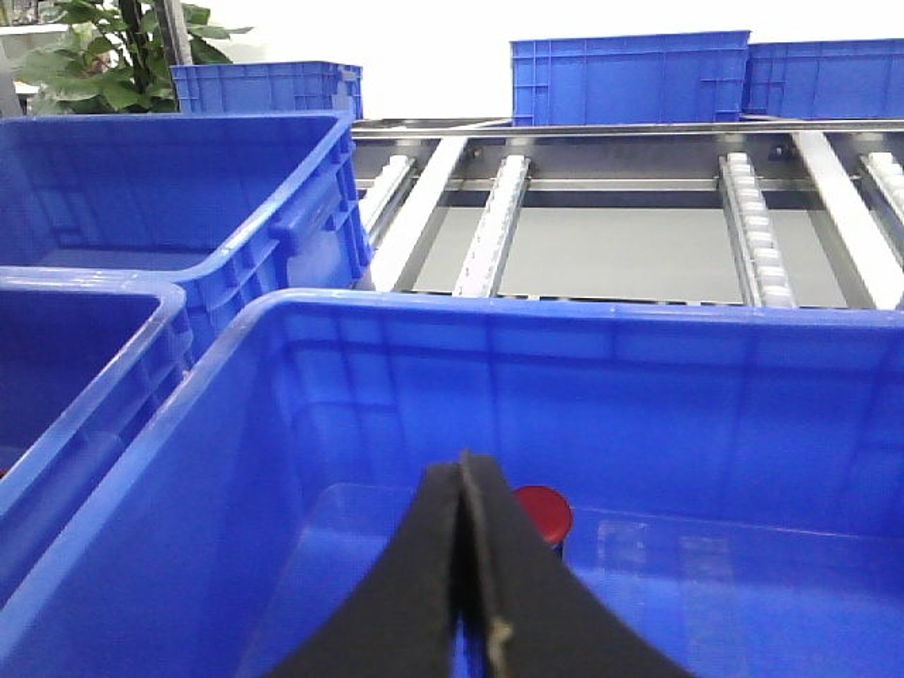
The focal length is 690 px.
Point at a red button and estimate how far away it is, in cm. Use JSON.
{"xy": [544, 504], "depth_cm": 38.0}
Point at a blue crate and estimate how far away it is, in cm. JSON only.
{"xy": [721, 444], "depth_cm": 41.0}
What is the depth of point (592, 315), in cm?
37.9
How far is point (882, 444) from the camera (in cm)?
38.8
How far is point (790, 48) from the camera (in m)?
1.587
